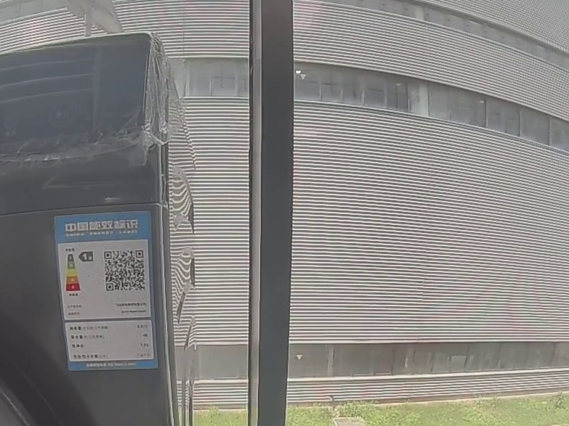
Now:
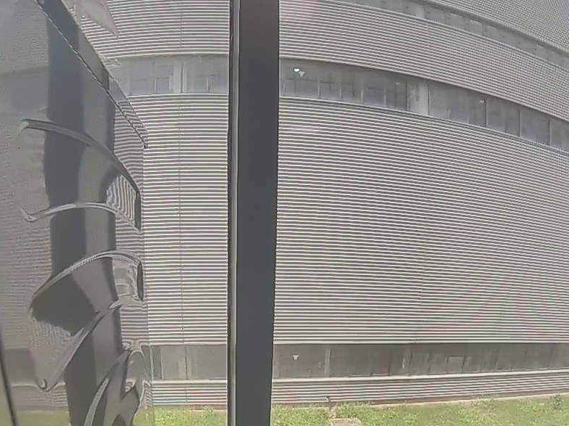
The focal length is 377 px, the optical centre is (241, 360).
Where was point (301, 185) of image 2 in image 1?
[306, 186]
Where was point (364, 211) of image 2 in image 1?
[365, 216]
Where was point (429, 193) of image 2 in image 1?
[420, 200]
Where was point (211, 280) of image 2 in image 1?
[237, 274]
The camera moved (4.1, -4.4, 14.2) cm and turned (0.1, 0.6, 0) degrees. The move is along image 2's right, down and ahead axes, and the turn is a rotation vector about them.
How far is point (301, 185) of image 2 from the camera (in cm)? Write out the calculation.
Same point in image 1: (306, 186)
Lens distortion: too large to triangulate
Depth ≈ 70.8 cm
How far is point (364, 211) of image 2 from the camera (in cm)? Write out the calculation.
Same point in image 1: (365, 216)
Lens distortion: too large to triangulate
Depth ≈ 73.0 cm
